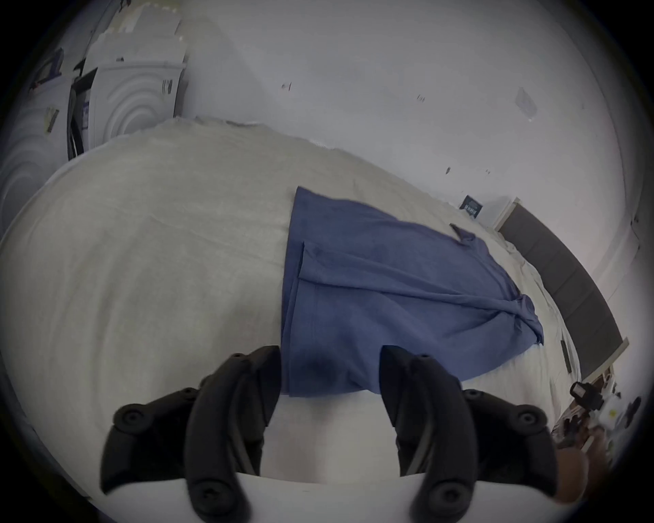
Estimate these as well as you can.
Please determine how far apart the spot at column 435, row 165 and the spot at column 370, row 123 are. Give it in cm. about 43.0 cm
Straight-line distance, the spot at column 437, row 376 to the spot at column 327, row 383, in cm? about 8.6 cm
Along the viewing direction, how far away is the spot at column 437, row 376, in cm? about 6.3 cm
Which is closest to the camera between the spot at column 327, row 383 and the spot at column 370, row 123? the spot at column 327, row 383
